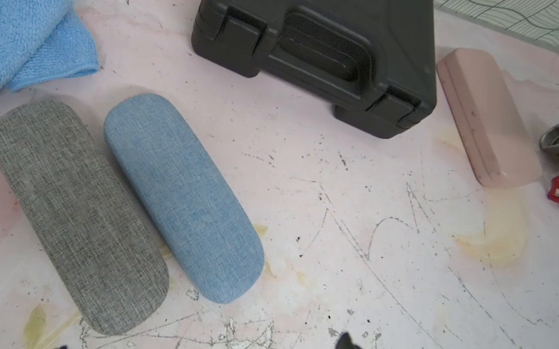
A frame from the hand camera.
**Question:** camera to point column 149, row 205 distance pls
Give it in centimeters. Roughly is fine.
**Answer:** About 21 centimeters

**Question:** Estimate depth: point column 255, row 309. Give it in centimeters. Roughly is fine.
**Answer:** About 25 centimeters

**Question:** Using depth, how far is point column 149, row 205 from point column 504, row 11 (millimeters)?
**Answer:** About 626 millimeters

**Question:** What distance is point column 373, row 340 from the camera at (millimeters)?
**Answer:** About 294 millimeters

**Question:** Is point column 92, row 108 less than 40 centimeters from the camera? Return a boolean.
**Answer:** True

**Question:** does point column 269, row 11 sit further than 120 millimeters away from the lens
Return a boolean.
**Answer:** True

